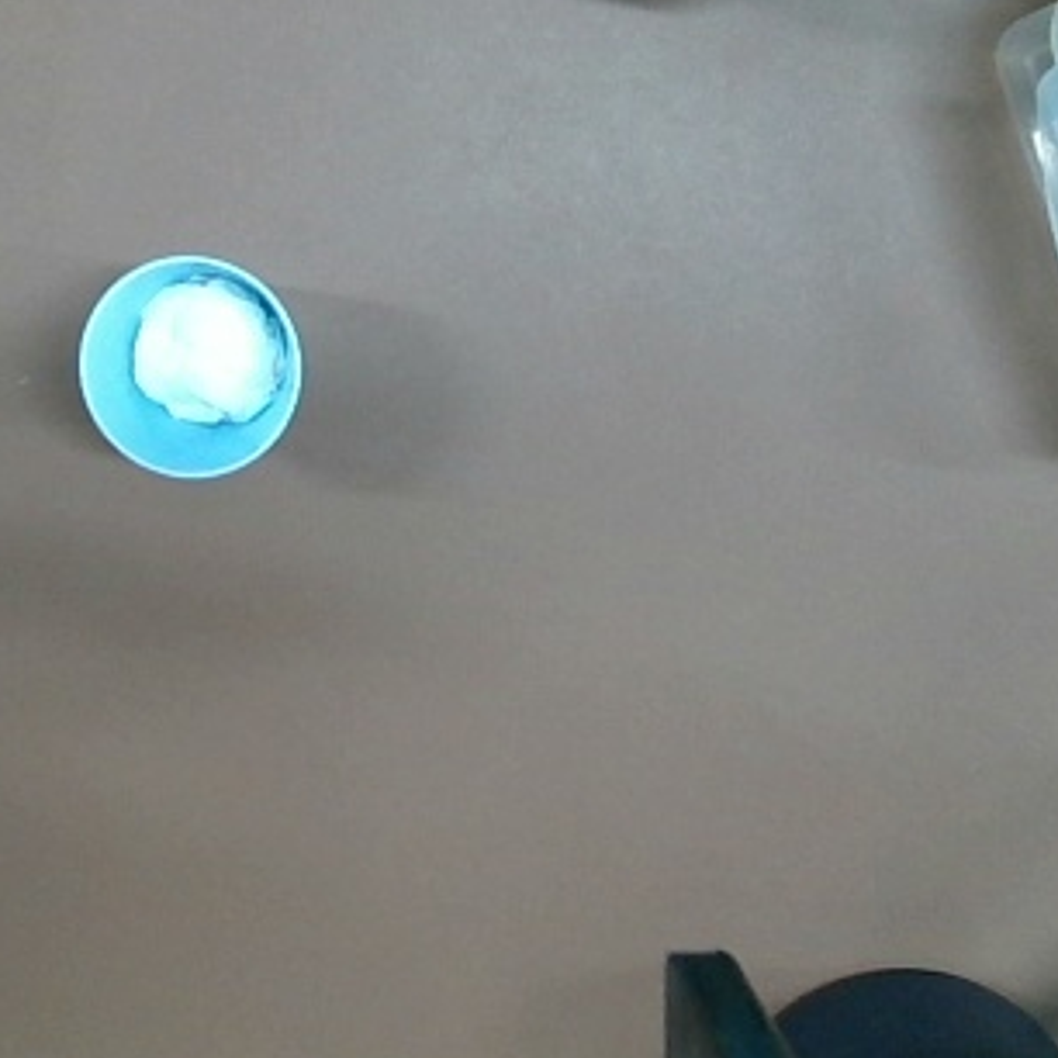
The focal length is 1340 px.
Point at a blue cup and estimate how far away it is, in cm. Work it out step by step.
Position in the image: (174, 447)
Edge pixels: (190, 257), (190, 478)
Apparent size = 478 - 257 = 221 px
Real size ~ 8.7 cm
Depth = focal length * real size / apparent size = 1340 * 8.7 / 221 = 52.8 cm
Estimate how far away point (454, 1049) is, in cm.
60.2
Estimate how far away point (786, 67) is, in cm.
51.8
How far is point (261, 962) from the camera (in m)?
0.596
